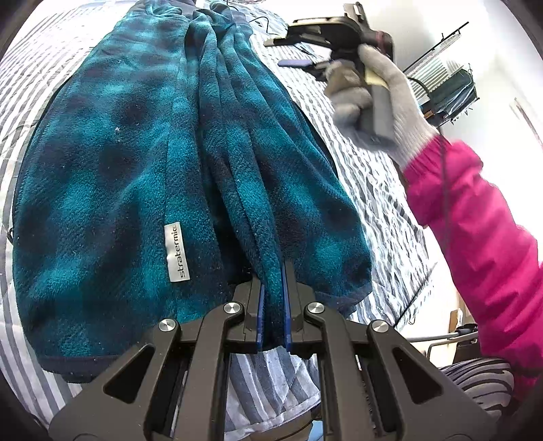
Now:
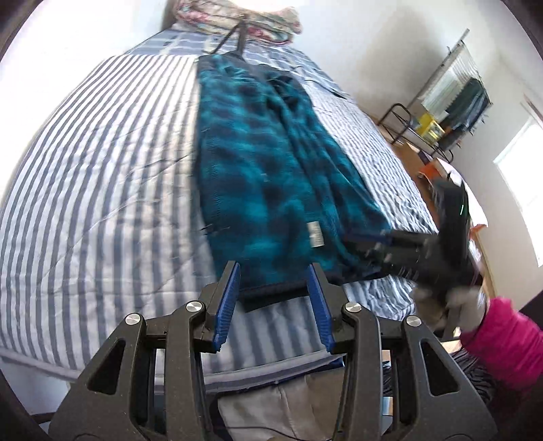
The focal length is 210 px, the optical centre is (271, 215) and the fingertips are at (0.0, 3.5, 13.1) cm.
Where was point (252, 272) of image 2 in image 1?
[45, 327]
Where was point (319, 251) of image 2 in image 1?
[183, 292]
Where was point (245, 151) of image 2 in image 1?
[108, 96]
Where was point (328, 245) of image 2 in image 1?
[198, 280]
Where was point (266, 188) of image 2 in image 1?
[113, 153]
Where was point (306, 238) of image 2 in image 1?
[155, 261]
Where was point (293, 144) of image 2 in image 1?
[199, 79]
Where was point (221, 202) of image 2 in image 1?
[24, 188]
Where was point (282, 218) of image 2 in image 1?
[115, 215]
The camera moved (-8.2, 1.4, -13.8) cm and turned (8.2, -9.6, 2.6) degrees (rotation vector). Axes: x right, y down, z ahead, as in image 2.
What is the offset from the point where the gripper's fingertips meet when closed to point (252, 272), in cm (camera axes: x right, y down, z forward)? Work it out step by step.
Match in image 1: (45, 327)
Lens distortion: too large to triangulate
Depth ≈ 19.2 cm
Right of the camera = (x - centre x) * depth / focal length = (252 - 271) * 19.2 / 210 = -1.7 cm
Down from the camera = (y - centre y) * depth / focal length = (272 - 215) * 19.2 / 210 = 5.2 cm
Offset = (right, down, depth) - fingertips = (-1.7, 5.2, 19.2) - (0.0, 3.5, 13.1) = (-1.7, 1.7, 6.1) cm
Would closing now pinch that exact spot? no
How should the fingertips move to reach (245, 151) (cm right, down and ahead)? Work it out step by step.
Match in image 1: (108, 96)
Lens distortion: too large to triangulate
Depth ≈ 28.1 cm
Right of the camera ≈ -3.6 cm
Down from the camera ≈ -8.9 cm
Offset = (right, down, depth) - fingertips = (-3.6, -8.9, 28.1) - (0.0, 3.5, 13.1) = (-3.6, -12.4, 15.0) cm
Would closing now pinch that exact spot? no
